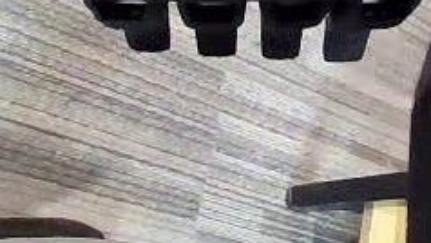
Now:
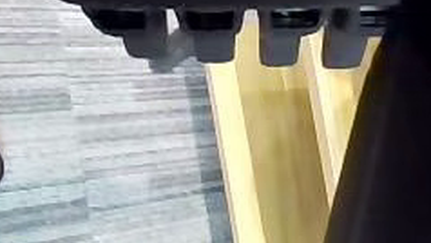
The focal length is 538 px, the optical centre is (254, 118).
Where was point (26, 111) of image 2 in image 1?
[153, 208]
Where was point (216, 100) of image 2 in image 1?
out of view
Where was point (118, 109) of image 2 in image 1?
[241, 237]
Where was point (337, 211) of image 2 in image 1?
on the gripper
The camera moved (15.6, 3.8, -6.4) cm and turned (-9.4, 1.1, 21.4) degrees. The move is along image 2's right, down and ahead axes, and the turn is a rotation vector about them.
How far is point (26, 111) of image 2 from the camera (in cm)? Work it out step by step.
In image 1: (153, 208)
Lens distortion: small
Without the rotation = (153, 208) rotated by (9.4, -1.1, -21.4) degrees = (168, 153)
Parallax in x = 168 − 26 = 142 px
Pixels from centre = 168 − 254 = -86 px
Depth = (focal length × move right − pixels from centre × move ahead) / parallax = (538 × 15.6 − (-86) × (-6.4)) / 142 = (8392.8 − 550.4) / 142 = 7842.4 / 142 = 55.2 cm
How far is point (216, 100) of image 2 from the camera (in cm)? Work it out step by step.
In image 1: out of view, so can't triangulate
Depth by eye ≈ 55.1 cm
